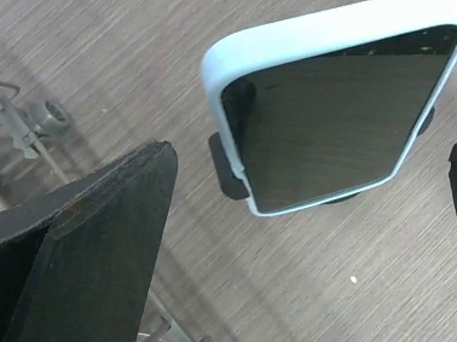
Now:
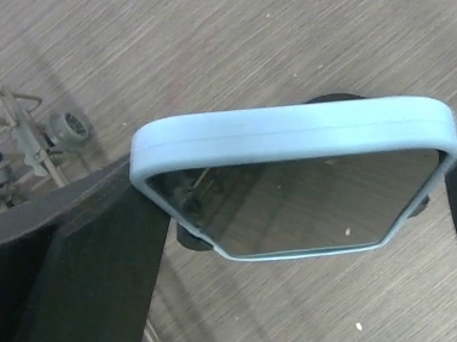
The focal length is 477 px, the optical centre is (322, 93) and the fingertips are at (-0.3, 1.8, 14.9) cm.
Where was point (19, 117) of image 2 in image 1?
[5, 102]
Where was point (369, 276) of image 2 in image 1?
[359, 231]
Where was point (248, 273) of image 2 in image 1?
[243, 242]
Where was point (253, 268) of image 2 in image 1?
[247, 237]
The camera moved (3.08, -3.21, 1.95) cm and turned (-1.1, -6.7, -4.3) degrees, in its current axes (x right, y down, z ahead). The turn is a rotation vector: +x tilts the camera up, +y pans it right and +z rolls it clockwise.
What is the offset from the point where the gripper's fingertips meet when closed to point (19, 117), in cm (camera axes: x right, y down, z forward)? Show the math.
Same point in image 1: (5, 102)
Lens distortion: small
Corrected for the turn = (5, 102) rotated by (1.1, 6.7, 4.3) degrees = (80, 72)
Parallax in x = 80 - 19 = 61 px
Pixels from centre = 80 - 322 = -242 px
Depth = (focal length × move right - pixels from centre × move ahead) / parallax = (477 × 3.08 - (-242) × 1.95) / 61 = (1469.16 - (-471.9)) / 61 = 1941.06 / 61 = 31.8 cm
Right of the camera ≈ -20.5 cm
Down from the camera ≈ 1.7 cm
Offset = (right, down, depth) - fingertips = (-20.5, 1.7, 31.8) - (-0.3, 1.8, 14.9) = (-20.2, -0.1, 16.9) cm
Between the fingers? no
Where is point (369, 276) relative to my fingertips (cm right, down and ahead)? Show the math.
Same point in image 1: (359, 231)
Lens distortion: small
Corrected for the turn = (359, 231) rotated by (1.1, 6.7, 4.3) degrees = (405, 228)
Parallax in y = 228 - 276 = -48 px
Pixels from centre = 228 - 93 = 135 px
Depth = (focal length × move down - pixels from centre × move ahead) / parallax = (477 × (-3.21) - 135 × 1.95) / (-48) = (-1531.17 - 263.25) / (-48) = -1794.42 / (-48) = 37.4 cm
Right of the camera = (x - centre x) × depth / focal length = (369 - 322) × 37.4 / 477 = 3.7 cm
Down from the camera = (y - centre y) × depth / focal length = (276 - 93) × 37.4 / 477 = 14.3 cm
Offset = (right, down, depth) - fingertips = (3.7, 14.3, 37.4) - (-0.3, 1.8, 14.9) = (4.0, 12.5, 22.5) cm
Between the fingers? no
